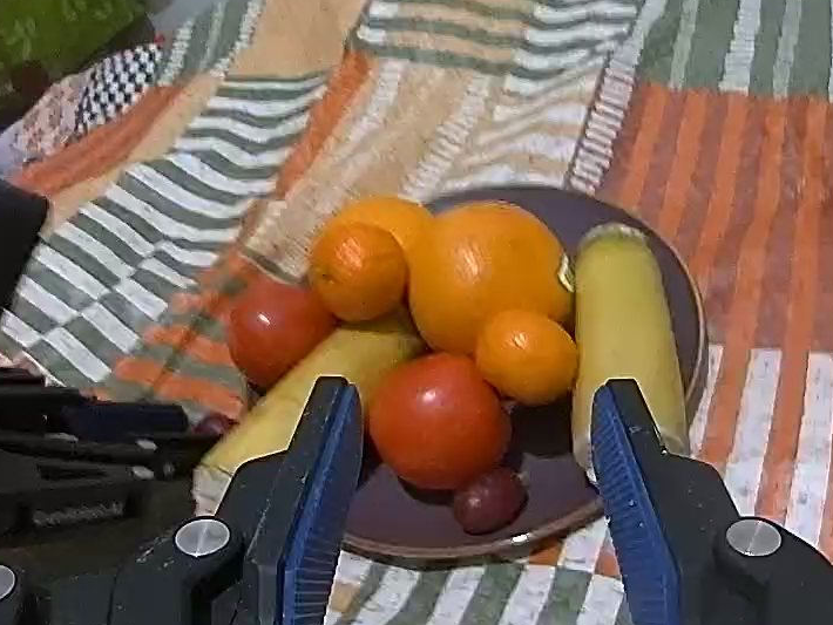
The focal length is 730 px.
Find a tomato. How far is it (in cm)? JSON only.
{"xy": [435, 420], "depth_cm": 23.6}
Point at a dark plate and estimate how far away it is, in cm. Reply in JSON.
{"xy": [397, 521], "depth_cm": 24.5}
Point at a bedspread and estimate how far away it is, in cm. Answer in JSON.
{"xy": [781, 65], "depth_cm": 39.9}
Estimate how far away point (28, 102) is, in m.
1.08
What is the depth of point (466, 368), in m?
0.25
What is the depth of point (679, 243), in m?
0.34
